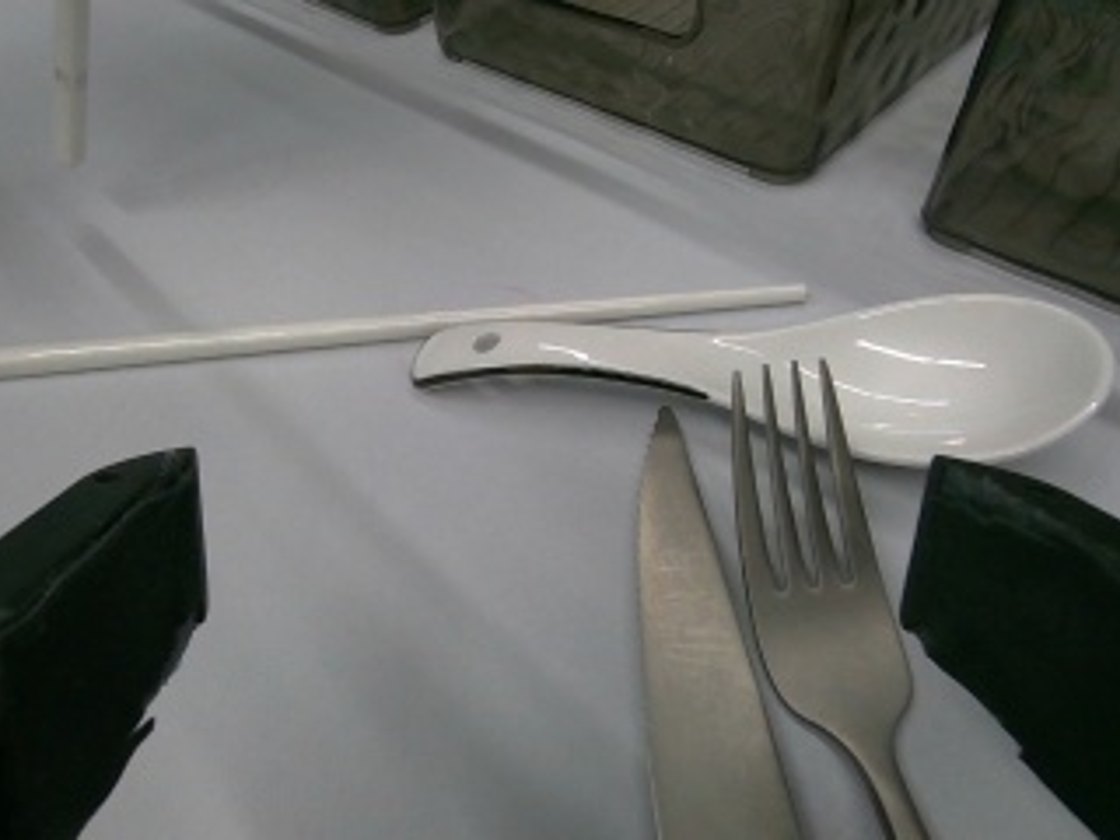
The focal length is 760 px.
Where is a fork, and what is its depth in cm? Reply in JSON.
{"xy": [817, 603], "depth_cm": 13.2}
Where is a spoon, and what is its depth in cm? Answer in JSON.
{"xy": [974, 376], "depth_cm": 14.6}
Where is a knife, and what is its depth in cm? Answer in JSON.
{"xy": [719, 796], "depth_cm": 11.7}
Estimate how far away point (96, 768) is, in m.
0.064
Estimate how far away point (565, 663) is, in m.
0.135
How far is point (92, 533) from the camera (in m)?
0.064
